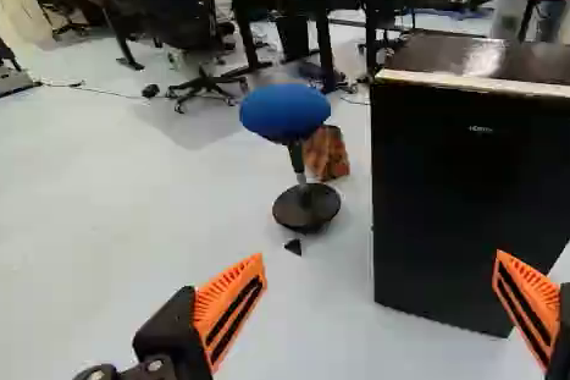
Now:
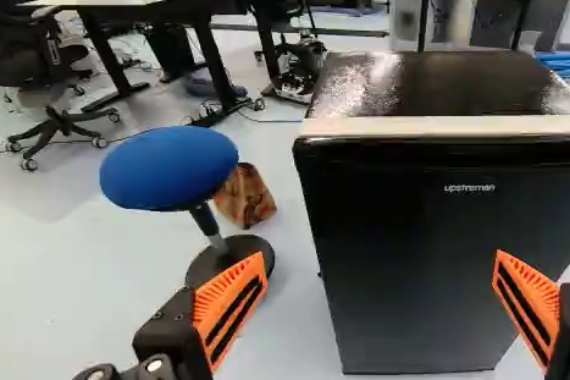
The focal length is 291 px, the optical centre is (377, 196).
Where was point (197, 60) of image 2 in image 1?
[311, 47]
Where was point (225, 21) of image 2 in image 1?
[340, 17]
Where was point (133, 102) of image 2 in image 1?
[258, 75]
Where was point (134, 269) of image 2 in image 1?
[239, 193]
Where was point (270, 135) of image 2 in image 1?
[356, 113]
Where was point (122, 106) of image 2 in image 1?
[250, 78]
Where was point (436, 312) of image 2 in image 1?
[456, 252]
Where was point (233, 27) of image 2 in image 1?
[346, 22]
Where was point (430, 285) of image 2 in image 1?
[453, 221]
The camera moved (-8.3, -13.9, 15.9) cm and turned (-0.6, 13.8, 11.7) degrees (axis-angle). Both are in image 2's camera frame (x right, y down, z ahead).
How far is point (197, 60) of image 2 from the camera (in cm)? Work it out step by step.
Same point in image 1: (311, 47)
Lens distortion: small
Without the rotation = (311, 47) rotated by (0.6, -13.8, -11.7) degrees = (197, 53)
Parallax in y = 53 - 60 = -7 px, too small to triangulate
Depth by eye ≈ 327.4 cm
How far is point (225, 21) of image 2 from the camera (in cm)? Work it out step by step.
Same point in image 1: (340, 17)
Lens distortion: small
Without the rotation = (340, 17) rotated by (0.6, -13.8, -11.7) degrees = (225, 18)
Parallax in y = 18 - 21 = -3 px, too small to triangulate
Depth by eye ≈ 462.1 cm
